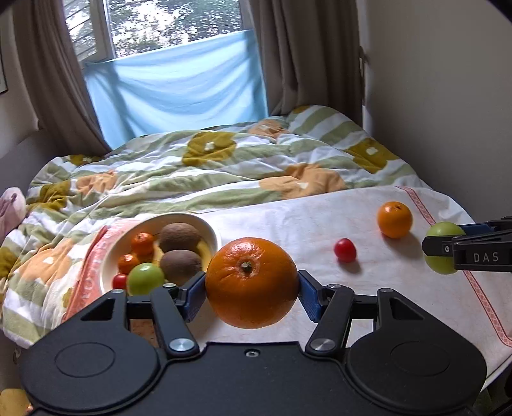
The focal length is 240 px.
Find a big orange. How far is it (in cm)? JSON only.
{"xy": [251, 276], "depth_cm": 12.1}
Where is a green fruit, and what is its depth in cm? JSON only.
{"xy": [146, 276], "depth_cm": 27.4}
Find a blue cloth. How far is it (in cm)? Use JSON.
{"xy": [207, 83], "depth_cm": 131.4}
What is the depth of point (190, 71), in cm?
124.5
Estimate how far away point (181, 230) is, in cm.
34.2
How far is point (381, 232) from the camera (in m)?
0.350
